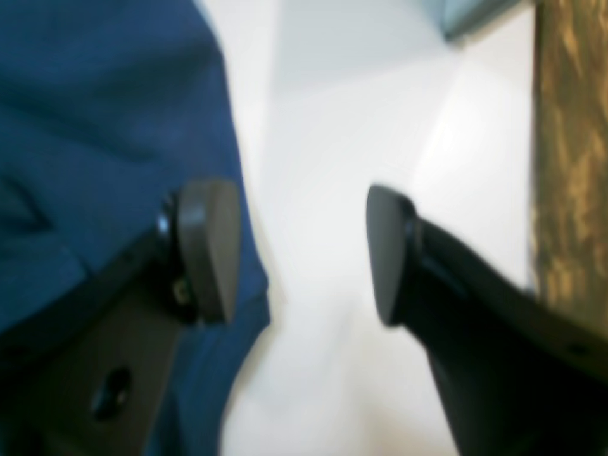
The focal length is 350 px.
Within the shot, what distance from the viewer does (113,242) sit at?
0.180m

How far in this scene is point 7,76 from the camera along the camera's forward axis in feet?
0.549

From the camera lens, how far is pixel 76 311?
62mm

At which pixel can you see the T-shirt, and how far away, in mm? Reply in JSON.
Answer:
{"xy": [54, 127], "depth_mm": 174}

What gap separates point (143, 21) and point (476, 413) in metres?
0.230

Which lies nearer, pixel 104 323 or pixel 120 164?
pixel 104 323

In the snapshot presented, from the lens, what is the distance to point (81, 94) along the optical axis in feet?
0.585

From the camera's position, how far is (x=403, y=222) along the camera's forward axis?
0.082m

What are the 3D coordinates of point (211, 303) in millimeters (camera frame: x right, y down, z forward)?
(-23, 19, 88)

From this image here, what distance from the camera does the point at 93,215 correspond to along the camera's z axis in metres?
0.178

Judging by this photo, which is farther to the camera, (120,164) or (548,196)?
(548,196)

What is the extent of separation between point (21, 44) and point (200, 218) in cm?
17.4

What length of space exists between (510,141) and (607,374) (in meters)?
0.290

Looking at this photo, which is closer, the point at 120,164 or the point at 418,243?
the point at 418,243

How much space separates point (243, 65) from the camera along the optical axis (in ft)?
0.692

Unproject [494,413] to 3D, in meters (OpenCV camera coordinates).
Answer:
(0.035, 0.034, 0.064)

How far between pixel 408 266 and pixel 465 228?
0.210m

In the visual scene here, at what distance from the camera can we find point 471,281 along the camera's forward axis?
69 mm
